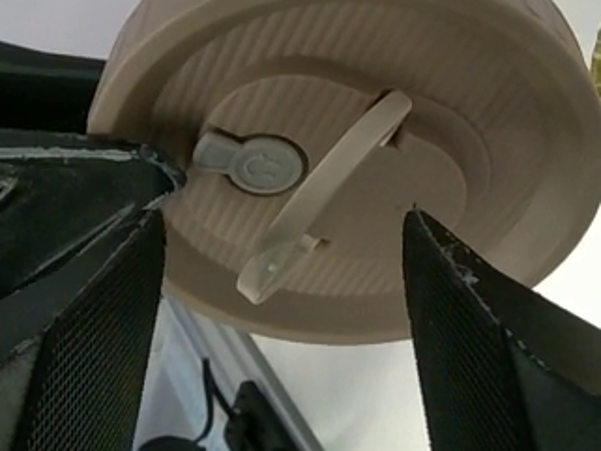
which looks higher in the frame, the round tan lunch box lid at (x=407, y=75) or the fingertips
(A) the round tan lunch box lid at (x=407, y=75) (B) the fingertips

A

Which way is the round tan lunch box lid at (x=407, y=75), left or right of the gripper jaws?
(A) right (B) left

A

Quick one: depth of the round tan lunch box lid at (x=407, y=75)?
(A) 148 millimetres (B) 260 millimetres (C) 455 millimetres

A

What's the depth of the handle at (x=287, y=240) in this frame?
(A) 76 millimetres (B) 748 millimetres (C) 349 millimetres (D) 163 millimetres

D

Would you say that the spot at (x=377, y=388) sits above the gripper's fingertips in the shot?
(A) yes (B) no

B

